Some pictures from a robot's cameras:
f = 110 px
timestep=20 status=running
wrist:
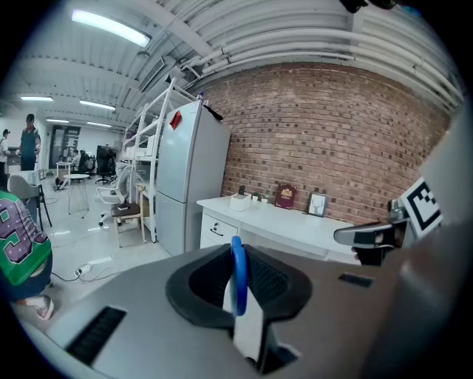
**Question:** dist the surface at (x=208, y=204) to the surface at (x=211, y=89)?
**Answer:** Around 1944mm.

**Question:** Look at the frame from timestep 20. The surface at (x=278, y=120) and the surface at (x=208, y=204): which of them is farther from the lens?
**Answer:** The surface at (x=278, y=120), by depth.

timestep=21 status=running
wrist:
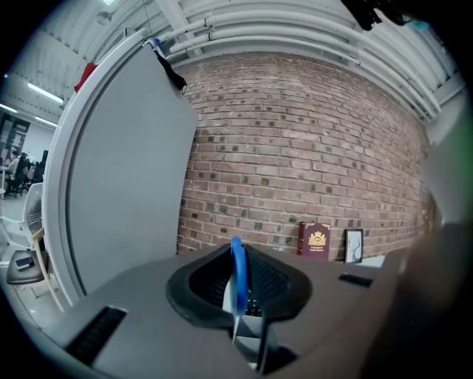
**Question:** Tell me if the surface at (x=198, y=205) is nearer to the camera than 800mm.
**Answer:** Yes

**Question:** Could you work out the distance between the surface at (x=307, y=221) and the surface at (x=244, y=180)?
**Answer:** I get 406mm.

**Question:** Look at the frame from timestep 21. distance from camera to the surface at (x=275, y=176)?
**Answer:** Depth: 577mm.

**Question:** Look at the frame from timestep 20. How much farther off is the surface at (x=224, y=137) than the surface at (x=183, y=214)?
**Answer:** Close to 273mm.

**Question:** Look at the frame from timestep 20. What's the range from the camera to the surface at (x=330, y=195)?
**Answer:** It's roughly 851mm from the lens.

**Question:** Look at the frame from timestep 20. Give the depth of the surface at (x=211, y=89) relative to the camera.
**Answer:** 1496mm or so.

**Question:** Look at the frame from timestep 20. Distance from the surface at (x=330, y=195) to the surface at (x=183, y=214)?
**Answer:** The distance is about 1323mm.

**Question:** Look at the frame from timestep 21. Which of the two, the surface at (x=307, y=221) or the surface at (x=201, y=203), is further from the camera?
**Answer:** The surface at (x=201, y=203) is further away.

